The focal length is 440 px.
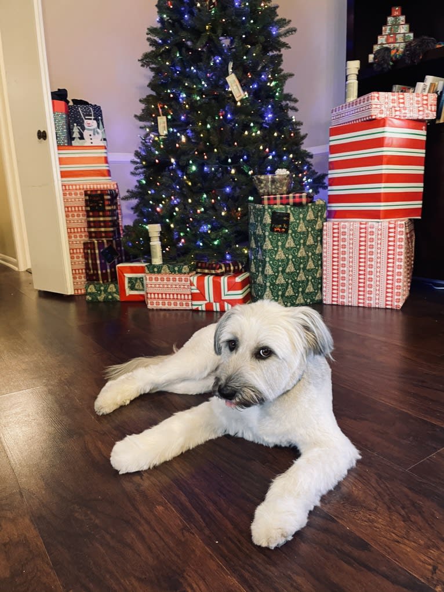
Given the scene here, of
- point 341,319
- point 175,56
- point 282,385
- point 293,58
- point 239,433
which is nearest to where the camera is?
point 282,385

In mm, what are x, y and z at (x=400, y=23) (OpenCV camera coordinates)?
(1223, -1869, 3002)

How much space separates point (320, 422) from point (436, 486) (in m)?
0.33

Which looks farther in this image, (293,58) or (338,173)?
(293,58)

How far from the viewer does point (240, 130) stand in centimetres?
300

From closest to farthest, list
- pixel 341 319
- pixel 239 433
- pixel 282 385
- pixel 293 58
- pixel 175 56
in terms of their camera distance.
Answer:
1. pixel 282 385
2. pixel 239 433
3. pixel 341 319
4. pixel 175 56
5. pixel 293 58

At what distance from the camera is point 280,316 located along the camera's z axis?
1.10 m

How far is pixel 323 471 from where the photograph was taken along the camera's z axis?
1.04 meters

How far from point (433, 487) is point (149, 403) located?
3.07 ft

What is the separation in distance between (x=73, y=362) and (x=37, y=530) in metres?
1.10

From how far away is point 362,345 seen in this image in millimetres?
2111

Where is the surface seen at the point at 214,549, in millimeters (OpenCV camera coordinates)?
(-15, 537, 925)

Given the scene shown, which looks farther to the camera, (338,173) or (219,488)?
(338,173)

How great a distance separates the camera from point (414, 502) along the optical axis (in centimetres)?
105

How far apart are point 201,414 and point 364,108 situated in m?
2.15

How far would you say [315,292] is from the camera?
115 inches

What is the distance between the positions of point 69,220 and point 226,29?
1726 mm

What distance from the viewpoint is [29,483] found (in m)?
1.18

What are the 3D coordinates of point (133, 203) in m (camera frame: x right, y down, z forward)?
(-0.87, -0.91, 4.32)

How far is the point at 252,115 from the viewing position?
3.00 metres

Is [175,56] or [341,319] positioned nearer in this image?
[341,319]

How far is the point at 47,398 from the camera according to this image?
168cm

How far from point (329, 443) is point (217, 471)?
314 millimetres
